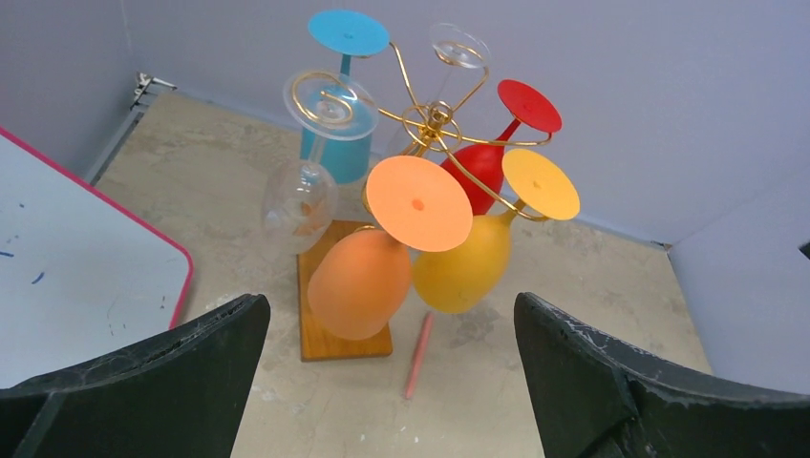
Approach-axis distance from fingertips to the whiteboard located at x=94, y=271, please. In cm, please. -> I'd say 15 centimetres.
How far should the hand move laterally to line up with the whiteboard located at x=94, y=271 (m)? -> Just about 0.30 metres left.
